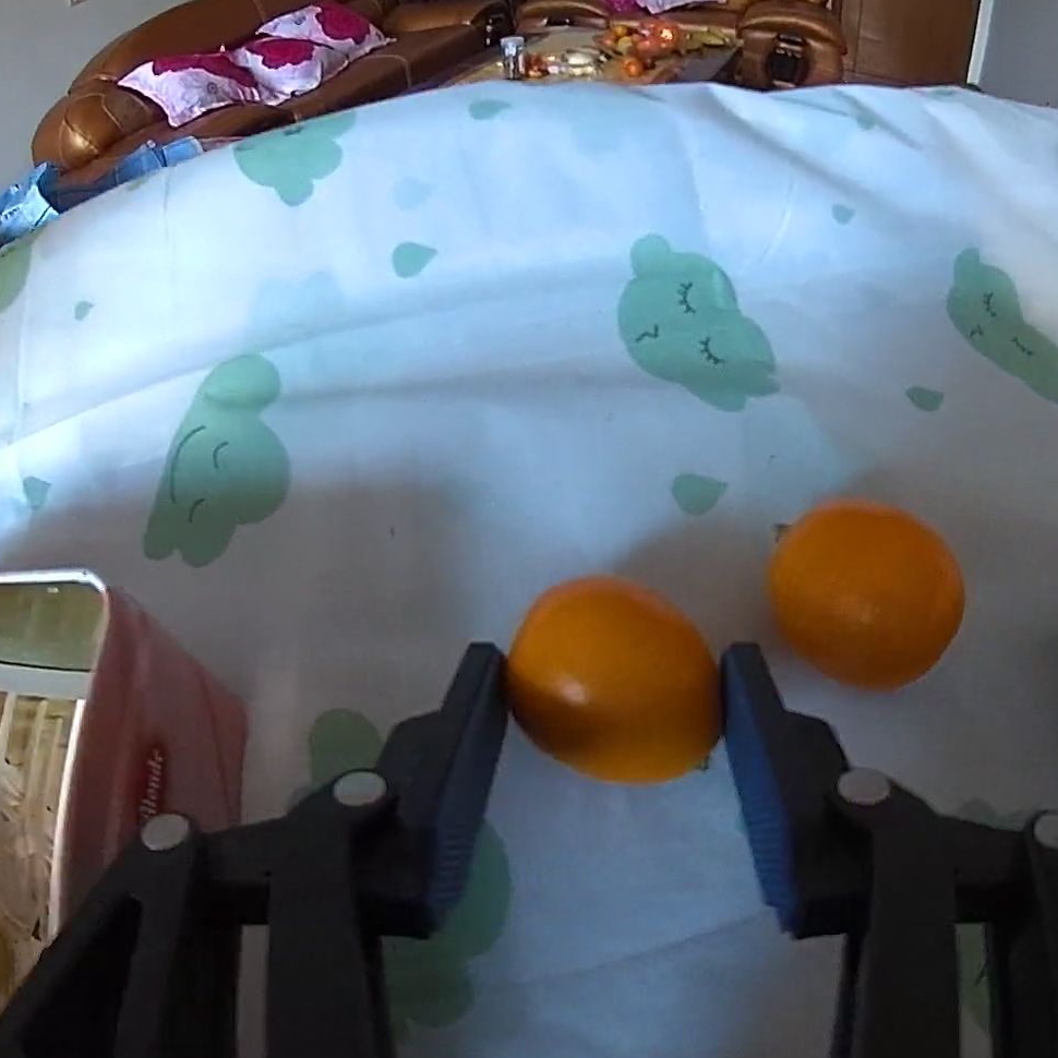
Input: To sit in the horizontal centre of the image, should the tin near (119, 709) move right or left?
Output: right
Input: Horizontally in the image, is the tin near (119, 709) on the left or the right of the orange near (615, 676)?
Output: left
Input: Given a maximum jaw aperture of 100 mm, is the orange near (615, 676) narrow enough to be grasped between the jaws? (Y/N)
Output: Y
